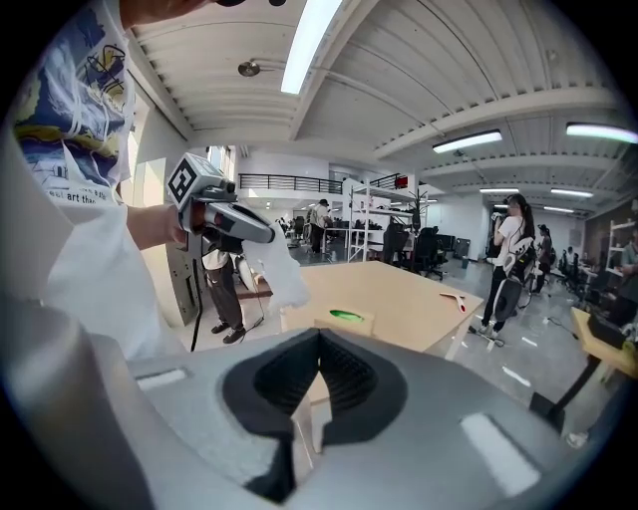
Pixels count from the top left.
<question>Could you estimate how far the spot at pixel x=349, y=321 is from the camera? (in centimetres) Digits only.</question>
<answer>39.4</answer>
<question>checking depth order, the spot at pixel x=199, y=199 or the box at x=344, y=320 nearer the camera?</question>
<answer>spot at pixel x=199, y=199</answer>
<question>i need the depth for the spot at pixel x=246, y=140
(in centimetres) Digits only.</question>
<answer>209.1</answer>
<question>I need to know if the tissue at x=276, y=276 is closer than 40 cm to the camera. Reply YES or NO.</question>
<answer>YES</answer>
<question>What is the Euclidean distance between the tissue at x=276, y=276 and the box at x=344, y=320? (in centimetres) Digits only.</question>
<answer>26.4</answer>
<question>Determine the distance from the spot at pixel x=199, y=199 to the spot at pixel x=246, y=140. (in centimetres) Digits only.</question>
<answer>290.7</answer>
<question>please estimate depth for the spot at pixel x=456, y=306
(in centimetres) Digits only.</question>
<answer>54.9</answer>
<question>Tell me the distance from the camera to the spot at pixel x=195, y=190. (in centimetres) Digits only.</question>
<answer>16.9</answer>
